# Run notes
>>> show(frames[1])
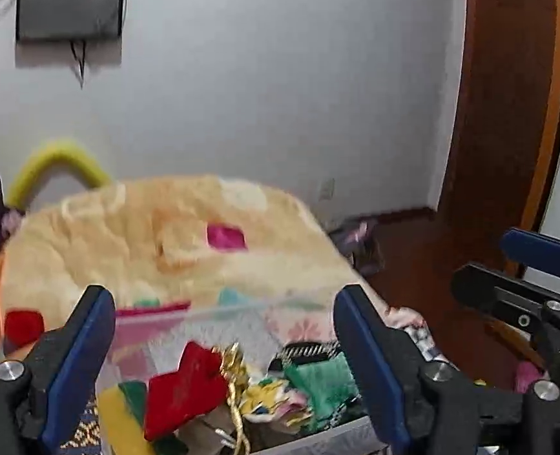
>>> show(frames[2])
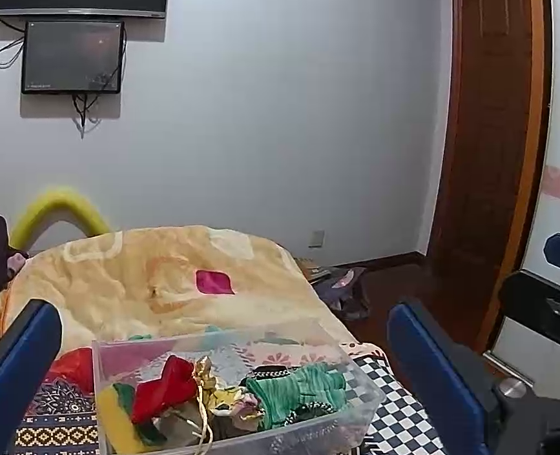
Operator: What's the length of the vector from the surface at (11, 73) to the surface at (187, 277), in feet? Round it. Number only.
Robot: 4
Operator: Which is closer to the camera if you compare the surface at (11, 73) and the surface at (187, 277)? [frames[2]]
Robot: surface at (187, 277)
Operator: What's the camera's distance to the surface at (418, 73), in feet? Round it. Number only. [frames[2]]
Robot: 7
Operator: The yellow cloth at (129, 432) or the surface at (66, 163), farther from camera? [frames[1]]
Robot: surface at (66, 163)
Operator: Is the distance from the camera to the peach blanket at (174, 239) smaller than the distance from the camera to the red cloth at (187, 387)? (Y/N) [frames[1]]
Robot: N
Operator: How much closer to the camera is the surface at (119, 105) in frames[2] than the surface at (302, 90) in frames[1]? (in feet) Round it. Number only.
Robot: 1
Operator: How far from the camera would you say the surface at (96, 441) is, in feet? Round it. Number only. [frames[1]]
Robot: 1
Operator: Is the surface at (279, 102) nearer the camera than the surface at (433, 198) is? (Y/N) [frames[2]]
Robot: Y
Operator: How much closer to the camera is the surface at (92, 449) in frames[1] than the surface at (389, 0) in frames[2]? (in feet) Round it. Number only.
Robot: 5
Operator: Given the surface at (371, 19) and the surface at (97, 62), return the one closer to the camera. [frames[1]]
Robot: surface at (97, 62)
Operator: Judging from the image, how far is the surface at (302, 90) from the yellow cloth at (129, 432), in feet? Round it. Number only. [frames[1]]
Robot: 6
